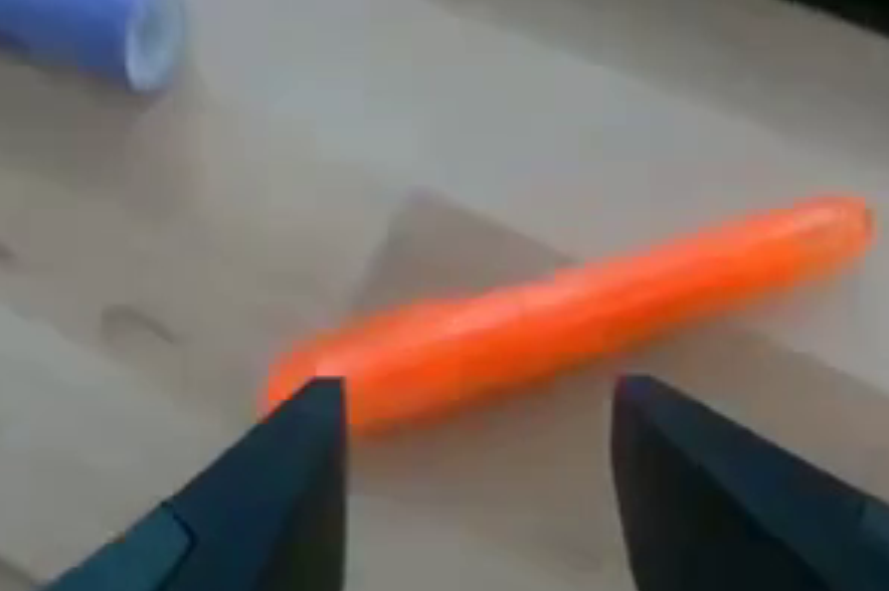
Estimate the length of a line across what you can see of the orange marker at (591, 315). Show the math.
Actual span ≈ 9.2 cm
Endpoints: (262, 402), (871, 243)
Span in the image = √((871 - 262)² + (402 - 243)²) = 629 px
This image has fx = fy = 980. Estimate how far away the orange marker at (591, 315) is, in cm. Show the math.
Distance from the camera = focal length · actual span / span in the image = 980 · 9.2 / 629 = 14.3 cm
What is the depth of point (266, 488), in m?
0.08
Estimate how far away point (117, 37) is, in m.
0.15
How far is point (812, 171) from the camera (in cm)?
14.8
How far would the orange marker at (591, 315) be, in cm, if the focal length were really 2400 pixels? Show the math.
Distance from the camera = focal length · actual span / span in the image = 2400 · 9.2 / 629 = 35.1 cm
